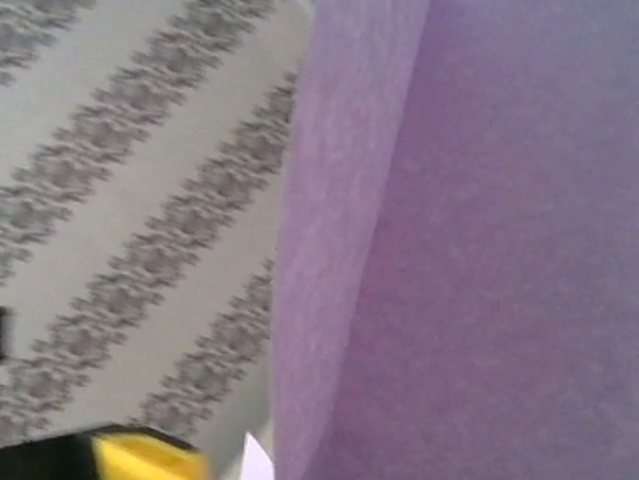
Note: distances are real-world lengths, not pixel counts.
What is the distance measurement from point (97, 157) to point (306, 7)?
309 mm

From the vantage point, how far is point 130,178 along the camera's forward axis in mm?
750

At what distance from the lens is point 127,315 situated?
74.4 centimetres

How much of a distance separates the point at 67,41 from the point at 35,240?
21.2 centimetres

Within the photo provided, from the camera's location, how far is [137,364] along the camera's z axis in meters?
0.748

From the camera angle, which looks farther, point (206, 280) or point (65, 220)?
point (206, 280)

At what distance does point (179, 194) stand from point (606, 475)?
0.635 meters

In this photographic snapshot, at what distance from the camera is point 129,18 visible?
2.471 feet

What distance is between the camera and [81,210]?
72.7 cm

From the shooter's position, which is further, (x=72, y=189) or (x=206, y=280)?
(x=206, y=280)

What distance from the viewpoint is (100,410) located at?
2.390ft

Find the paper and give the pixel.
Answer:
(595,292)

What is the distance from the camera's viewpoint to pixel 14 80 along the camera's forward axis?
2.297 feet

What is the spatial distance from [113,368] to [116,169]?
8.51 inches

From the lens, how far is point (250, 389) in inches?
31.61

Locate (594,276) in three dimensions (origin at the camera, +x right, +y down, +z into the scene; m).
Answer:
(0.092, 0.013, 0.236)

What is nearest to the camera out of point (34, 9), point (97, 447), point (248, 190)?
point (97, 447)

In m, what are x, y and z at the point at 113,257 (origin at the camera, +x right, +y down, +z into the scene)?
(-0.224, 0.019, 0.739)
